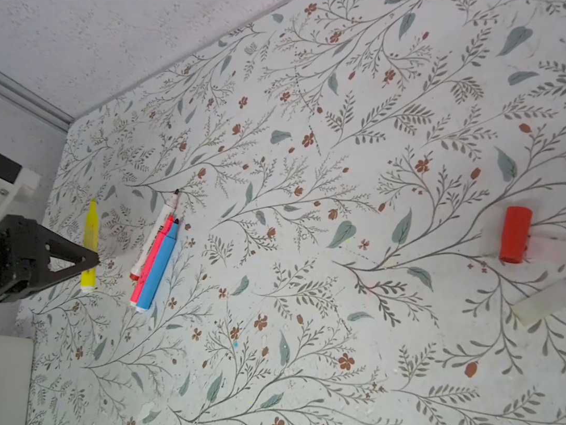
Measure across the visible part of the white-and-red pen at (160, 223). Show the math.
True size: about 13.1 cm
Edges: (131, 278), (179, 190)
Apparent size = sqrt((179 - 131)^2 + (278 - 190)^2) = 100 px
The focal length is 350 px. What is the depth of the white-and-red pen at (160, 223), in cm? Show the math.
Distance from the camera = focal length * true size / apparent size = 350 * 13.1 / 100 = 45.9 cm
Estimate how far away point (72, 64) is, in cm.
67.2
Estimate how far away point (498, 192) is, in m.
0.287
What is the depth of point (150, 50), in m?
0.638
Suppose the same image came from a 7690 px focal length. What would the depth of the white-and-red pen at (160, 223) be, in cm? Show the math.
Distance from the camera = focal length * true size / apparent size = 7690 * 13.1 / 100 = 1007.4 cm
